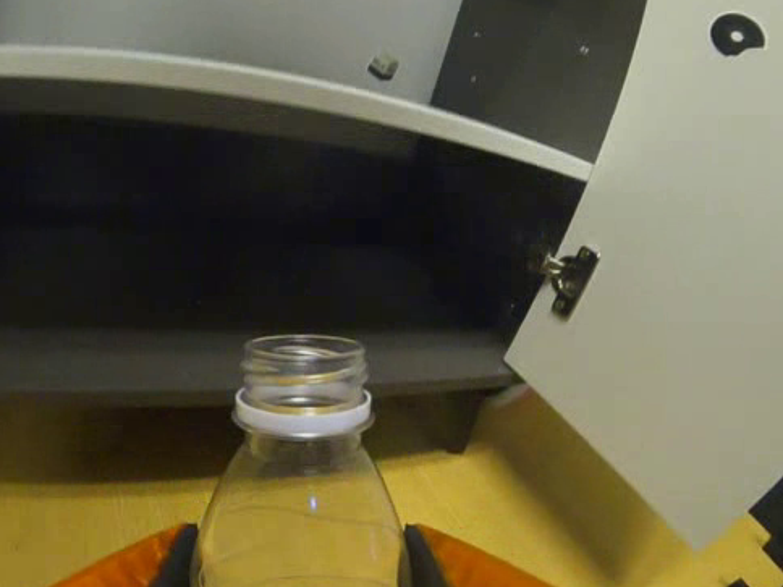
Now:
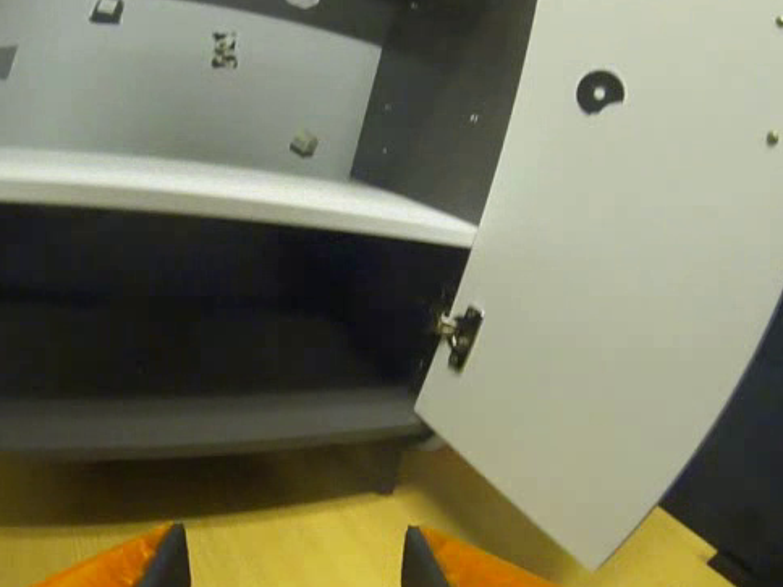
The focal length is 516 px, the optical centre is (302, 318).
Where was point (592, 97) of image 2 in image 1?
[729, 39]
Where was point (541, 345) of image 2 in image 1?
[664, 296]
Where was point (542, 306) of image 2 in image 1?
[670, 253]
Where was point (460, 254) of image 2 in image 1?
[573, 187]
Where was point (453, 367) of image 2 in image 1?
[558, 313]
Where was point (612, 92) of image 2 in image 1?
[751, 37]
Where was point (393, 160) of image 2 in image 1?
[483, 90]
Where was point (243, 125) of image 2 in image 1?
[320, 43]
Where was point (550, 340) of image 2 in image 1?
[676, 291]
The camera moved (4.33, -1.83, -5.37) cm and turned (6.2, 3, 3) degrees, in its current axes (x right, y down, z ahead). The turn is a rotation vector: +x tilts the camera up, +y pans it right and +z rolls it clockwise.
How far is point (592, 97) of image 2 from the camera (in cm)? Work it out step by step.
In image 1: (729, 39)
Lens distortion: too large to triangulate
Depth by eye ≈ 29.0 cm
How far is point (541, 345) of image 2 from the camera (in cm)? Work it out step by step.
In image 1: (664, 296)
Lens distortion: too large to triangulate
Depth by eye ≈ 32.3 cm
